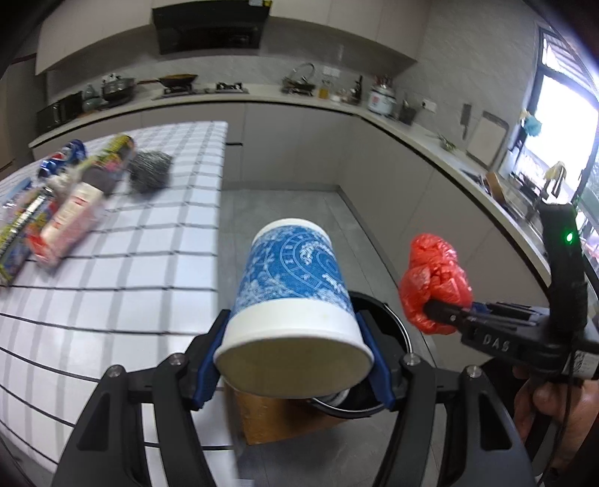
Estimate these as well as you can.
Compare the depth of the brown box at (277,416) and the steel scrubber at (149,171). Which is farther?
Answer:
The brown box.
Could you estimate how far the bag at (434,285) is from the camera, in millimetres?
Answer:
That's 168 millimetres.
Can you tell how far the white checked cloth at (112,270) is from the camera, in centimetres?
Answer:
Approximately 15.6 centimetres.
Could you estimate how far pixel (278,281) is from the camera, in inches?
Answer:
Estimated at 3.4 inches.
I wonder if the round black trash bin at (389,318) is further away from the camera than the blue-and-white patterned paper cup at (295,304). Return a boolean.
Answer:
true
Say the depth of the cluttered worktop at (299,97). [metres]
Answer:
The camera is 1.449 metres from the cluttered worktop at (299,97).
